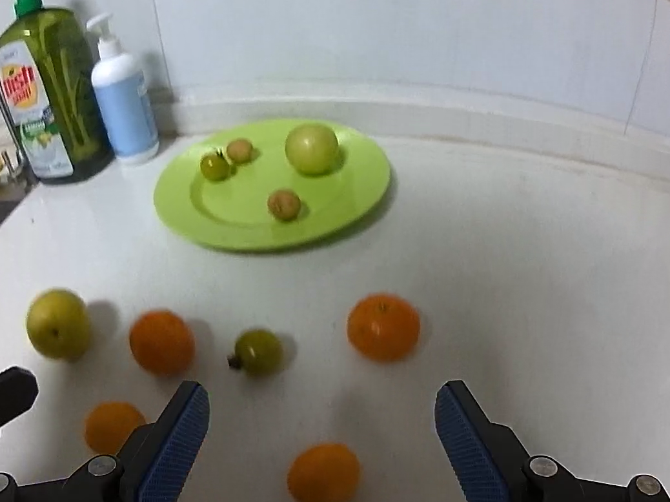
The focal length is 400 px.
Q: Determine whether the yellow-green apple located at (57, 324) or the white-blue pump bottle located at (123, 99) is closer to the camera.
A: The yellow-green apple is closer to the camera.
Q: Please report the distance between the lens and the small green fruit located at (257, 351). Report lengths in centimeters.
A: Close to 21.7 centimeters.
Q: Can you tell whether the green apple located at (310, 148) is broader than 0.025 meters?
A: Yes.
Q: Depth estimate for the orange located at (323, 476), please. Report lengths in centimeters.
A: Around 16.3 centimeters.
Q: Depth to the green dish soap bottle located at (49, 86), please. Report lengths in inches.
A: About 12.5 inches from the camera.
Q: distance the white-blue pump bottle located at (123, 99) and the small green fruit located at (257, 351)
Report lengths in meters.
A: Just about 0.328 meters.
